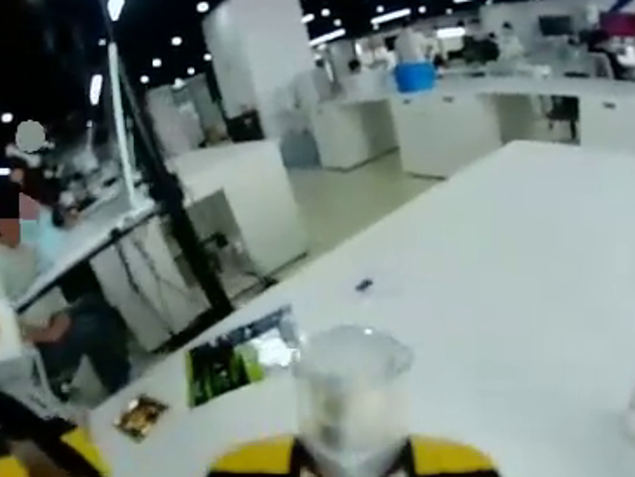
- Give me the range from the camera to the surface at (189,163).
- I'd say 237.0cm.
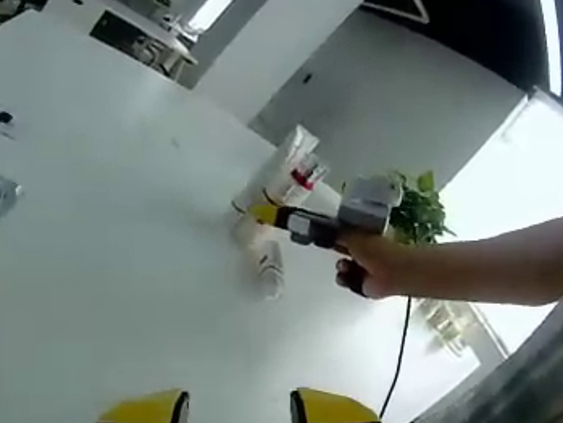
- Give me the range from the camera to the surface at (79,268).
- I'd say 24.1cm.
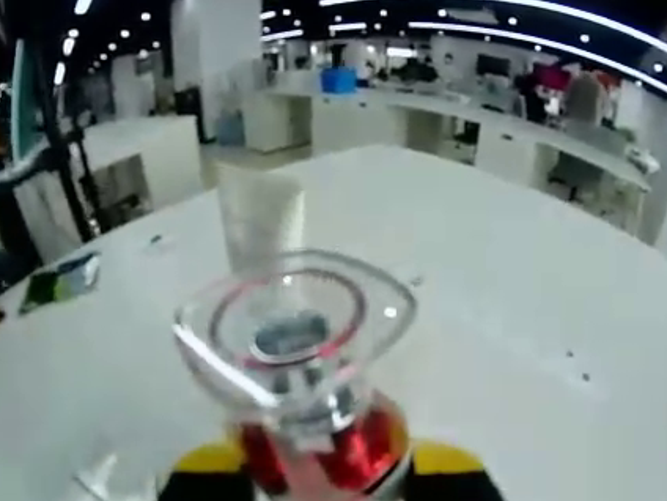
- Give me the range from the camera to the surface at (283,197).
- I'd say 13.5cm.
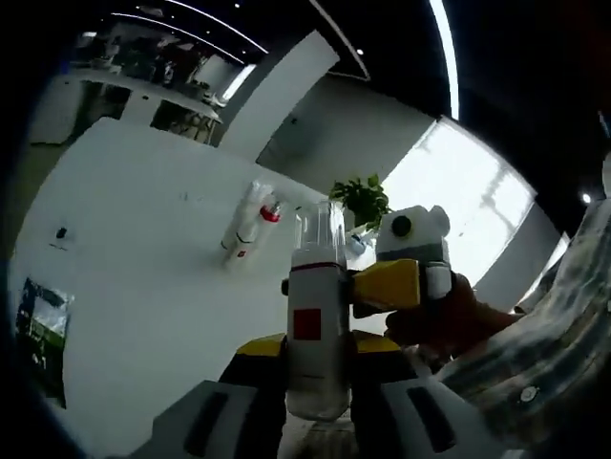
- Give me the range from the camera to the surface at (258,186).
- I'd say 32.1cm.
